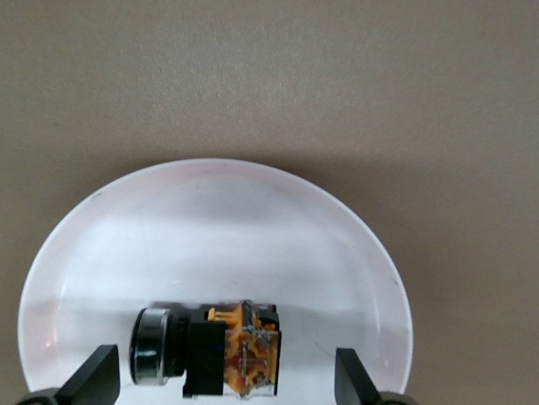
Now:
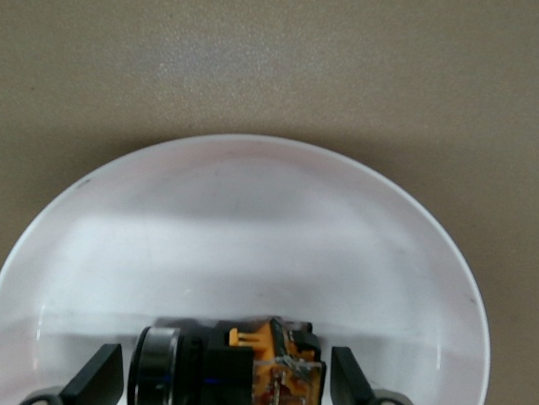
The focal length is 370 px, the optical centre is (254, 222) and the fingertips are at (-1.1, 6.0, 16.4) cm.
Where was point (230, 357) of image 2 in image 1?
[208, 329]
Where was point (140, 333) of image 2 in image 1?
[138, 312]
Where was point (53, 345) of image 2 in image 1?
[70, 324]
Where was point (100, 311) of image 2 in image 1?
[107, 296]
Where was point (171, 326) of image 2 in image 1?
[163, 307]
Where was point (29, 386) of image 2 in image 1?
[51, 357]
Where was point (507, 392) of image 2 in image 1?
[435, 357]
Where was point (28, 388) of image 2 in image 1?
[50, 359]
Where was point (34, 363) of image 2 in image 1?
[56, 339]
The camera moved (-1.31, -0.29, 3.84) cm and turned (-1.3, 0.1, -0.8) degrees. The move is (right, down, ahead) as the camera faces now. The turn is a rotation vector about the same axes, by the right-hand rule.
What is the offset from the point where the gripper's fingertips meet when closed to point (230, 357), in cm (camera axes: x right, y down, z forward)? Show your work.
In image 1: (208, 329)
Lens distortion: small
With the camera's turn undone = (208, 329) rotated by (1.3, -0.1, 0.8) degrees = (206, 319)
Disparity in y = 319 − 357 = -38 px
Pixels from centre = 319 − 222 = 97 px
Depth = (focal length × move down − pixels from centre × move ahead) ÷ disparity = (370 × (-0.29) − 97 × 3.84) ÷ (-38) = (-107.3 − 372.48) ÷ (-38) = -479.78 ÷ (-38) = 12.6 cm
Right of the camera = (x − centre x) × depth ÷ focal length = (230 − 254) × 12.6 ÷ 370 = -0.8 cm
Down from the camera = (y − centre y) × depth ÷ focal length = (357 − 222) × 12.6 ÷ 370 = 4.6 cm
Offset = (right, down, depth) − fingertips = (-0.8, 4.6, 12.6) − (-1.1, 6.0, 16.4) = (0.3, -1.4, -3.8) cm
Between the fingers? maybe
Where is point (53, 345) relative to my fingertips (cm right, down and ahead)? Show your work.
In image 1: (70, 324)
Lens distortion: small
With the camera's turn undone = (70, 324) rotated by (1.3, -0.1, 0.8) degrees = (69, 313)
Disparity in y = 313 − 345 = -32 px
Pixels from centre = 313 − 222 = 91 px
Depth = (focal length × move down − pixels from centre × move ahead) ÷ disparity = (370 × (-0.29) − 91 × 3.84) ÷ (-32) = (-107.3 − 349.44) ÷ (-32) = -456.74 ÷ (-32) = 14.3 cm
Right of the camera = (x − centre x) × depth ÷ focal length = (53 − 254) × 14.3 ÷ 370 = -7.8 cm
Down from the camera = (y − centre y) × depth ÷ focal length = (345 − 222) × 14.3 ÷ 370 = 4.8 cm
Offset = (right, down, depth) − fingertips = (-7.8, 4.8, 14.3) − (-1.1, 6.0, 16.4) = (-6.7, -1.2, -2.1) cm
Between the fingers? no
